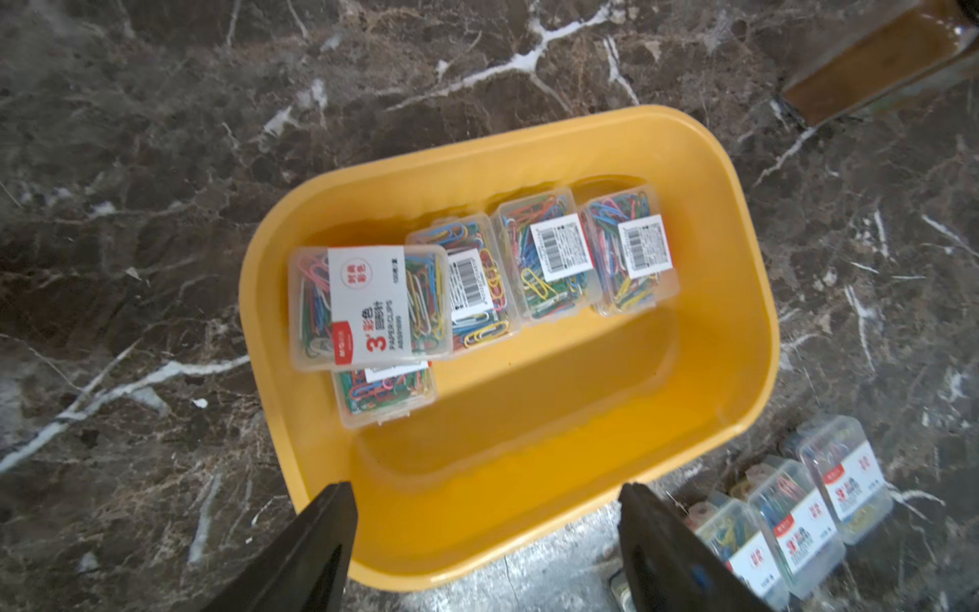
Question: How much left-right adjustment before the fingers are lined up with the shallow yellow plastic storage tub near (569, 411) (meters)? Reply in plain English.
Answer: Compared with the fingertips, the shallow yellow plastic storage tub near (569, 411) sits off to the side by 0.054 m right.

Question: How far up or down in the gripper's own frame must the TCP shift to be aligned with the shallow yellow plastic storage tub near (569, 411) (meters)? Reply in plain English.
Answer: The gripper's vertical error to the shallow yellow plastic storage tub near (569, 411), expressed in its own frame, is 0.068 m down.

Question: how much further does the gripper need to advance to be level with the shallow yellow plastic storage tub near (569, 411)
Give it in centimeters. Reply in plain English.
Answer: Projected onto the approach axis, the distance from the fingertips to the shallow yellow plastic storage tub near (569, 411) comes to 10.5 cm.

